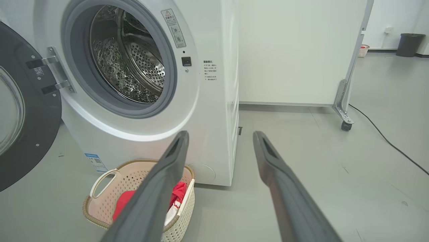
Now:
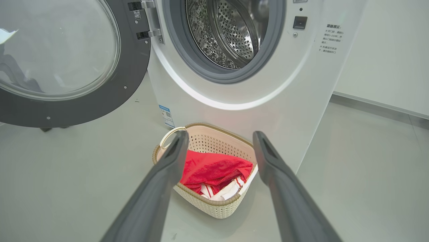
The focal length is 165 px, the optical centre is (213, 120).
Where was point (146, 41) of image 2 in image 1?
[54, 94]
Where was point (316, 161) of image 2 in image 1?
[247, 162]
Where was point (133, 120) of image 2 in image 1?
[58, 178]
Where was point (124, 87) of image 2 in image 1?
[37, 145]
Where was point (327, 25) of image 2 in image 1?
[204, 61]
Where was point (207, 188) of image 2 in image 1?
hidden
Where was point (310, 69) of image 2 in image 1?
[204, 93]
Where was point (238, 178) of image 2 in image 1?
[175, 201]
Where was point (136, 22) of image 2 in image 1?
[38, 78]
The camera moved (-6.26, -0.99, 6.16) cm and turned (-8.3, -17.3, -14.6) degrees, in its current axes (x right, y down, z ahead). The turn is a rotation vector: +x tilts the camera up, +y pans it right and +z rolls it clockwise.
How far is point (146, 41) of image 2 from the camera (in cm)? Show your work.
Match in image 1: (54, 94)
Lens distortion: too large to triangulate
Estimated depth: about 45.4 cm
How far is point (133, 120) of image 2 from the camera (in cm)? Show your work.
Match in image 1: (58, 178)
Lens distortion: too large to triangulate
Estimated depth: about 82.0 cm
